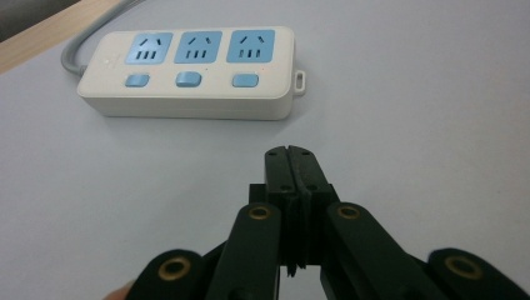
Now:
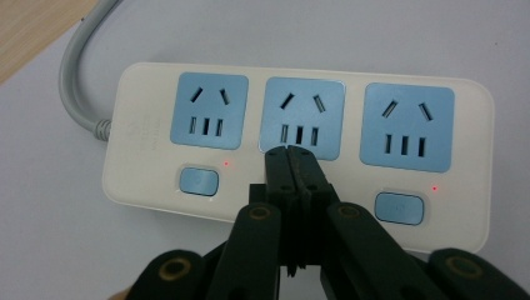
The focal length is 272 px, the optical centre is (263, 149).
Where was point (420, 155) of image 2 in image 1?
[257, 56]
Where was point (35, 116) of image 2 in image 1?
[38, 79]
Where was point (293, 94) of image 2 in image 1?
[195, 38]
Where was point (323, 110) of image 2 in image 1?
[209, 43]
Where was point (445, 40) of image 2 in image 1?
[290, 28]
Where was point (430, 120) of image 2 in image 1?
[263, 42]
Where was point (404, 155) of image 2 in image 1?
[249, 57]
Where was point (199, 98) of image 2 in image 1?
[144, 43]
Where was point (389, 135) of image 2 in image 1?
[242, 50]
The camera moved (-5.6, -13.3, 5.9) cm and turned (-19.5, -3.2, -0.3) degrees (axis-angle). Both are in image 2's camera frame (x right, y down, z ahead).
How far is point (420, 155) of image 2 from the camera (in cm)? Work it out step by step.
In image 1: (257, 56)
Lens distortion: small
Corrected for the turn = (257, 56) rotated by (19.5, 3.2, 0.3) degrees = (274, -66)
Disparity in y = -66 - 155 = -221 px
Pixels from centre = -66 - 149 = -215 px
Depth = (focal length * move down - pixels from centre * move ahead) / disparity = (272 * (-13.3) - (-215) * 5.9) / (-221) = (-3617.6 - (-1268.5)) / (-221) = -2349.1 / (-221) = 10.6 cm
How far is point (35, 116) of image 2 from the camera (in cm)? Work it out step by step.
In image 1: (38, 79)
Lens distortion: small
Corrected for the turn = (38, 79) rotated by (19.5, 3.2, 0.3) degrees = (30, -29)
Disparity in y = -29 - 116 = -145 px
Pixels from centre = -29 - 149 = -178 px
Depth = (focal length * move down - pixels from centre * move ahead) / disparity = (272 * (-13.3) - (-178) * 5.9) / (-145) = (-3617.6 - (-1050.2)) / (-145) = -2567.4 / (-145) = 17.7 cm
